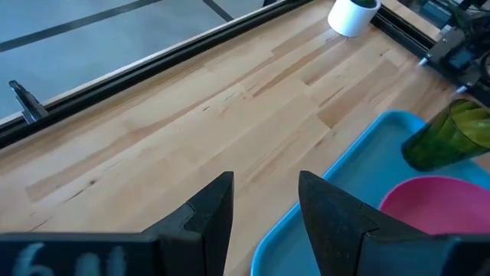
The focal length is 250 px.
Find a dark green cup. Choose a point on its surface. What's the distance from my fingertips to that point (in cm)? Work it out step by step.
Where the fingertips would meet: pixel (269, 183), depth: about 11.0 cm
Dark green cup: pixel (452, 140), depth: about 36.8 cm
Forward = object depth - fingertip depth = 36.8 - 11.0 = 25.8 cm
Right of the fingertips: about 29.8 cm
Down from the fingertips: about -1.8 cm
Distance = sqrt(forward^2 + right^2 + down^2) = sqrt(25.8^2 + 29.8^2 + (-1.8)^2) = 39.5 cm
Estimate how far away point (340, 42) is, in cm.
58.9
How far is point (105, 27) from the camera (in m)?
1.607
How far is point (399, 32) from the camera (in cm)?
63.3
